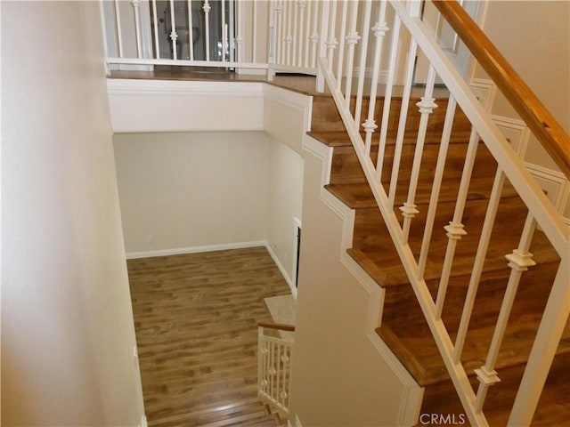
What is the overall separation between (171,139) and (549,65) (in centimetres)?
518

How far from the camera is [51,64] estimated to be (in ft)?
3.54

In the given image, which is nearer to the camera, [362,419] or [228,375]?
[362,419]

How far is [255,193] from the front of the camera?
22.9 ft

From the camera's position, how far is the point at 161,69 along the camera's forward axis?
407cm

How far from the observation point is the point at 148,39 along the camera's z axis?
4285 millimetres

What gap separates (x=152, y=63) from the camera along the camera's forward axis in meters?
2.69

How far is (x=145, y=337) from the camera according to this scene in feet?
16.6

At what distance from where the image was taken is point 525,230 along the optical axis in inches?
40.8

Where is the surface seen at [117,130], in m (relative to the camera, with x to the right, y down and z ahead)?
(-1.15, -0.57, 2.70)

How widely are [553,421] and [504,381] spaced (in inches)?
7.7

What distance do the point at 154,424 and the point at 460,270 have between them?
3.45m

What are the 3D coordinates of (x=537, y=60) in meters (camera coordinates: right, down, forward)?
(1.42, -0.86, 2.22)

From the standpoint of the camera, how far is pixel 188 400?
4141mm

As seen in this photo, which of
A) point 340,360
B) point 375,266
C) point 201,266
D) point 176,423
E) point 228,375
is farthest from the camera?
point 201,266

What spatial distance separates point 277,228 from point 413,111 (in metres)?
4.63

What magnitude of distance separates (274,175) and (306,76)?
9.64 feet

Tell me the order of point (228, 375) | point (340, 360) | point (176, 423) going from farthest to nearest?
1. point (228, 375)
2. point (176, 423)
3. point (340, 360)

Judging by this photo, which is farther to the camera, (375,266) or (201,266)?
(201,266)

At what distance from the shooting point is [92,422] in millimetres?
1290

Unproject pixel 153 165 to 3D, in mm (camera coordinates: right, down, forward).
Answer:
(-2082, -769, 6234)

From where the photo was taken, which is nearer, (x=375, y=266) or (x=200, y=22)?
(x=375, y=266)

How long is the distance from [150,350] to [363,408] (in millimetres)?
3694
